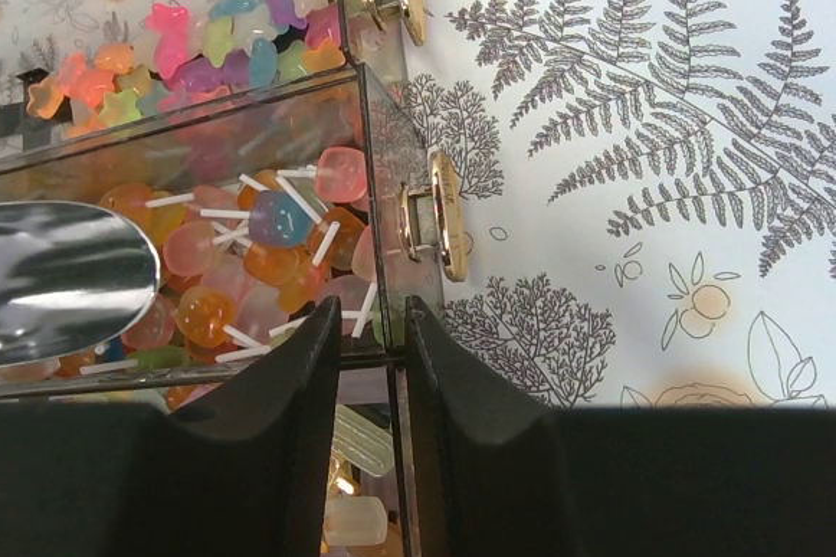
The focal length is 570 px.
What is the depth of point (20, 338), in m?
0.182
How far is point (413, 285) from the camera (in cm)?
16.1
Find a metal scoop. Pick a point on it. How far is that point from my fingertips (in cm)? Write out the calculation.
Where the fingertips would meet: pixel (370, 309), depth ≈ 14.9 cm
Metal scoop: pixel (25, 281), depth ≈ 18.2 cm
Forward = object depth - fingertip depth = 18.2 - 14.9 = 3.3 cm
Right of the fingertips ≈ -11.2 cm
Down from the fingertips ≈ -0.5 cm
Total distance = √(forward² + right² + down²) = √(3.3² + (-11.2)² + (-0.5)²) = 11.7 cm
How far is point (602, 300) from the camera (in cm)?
18.5
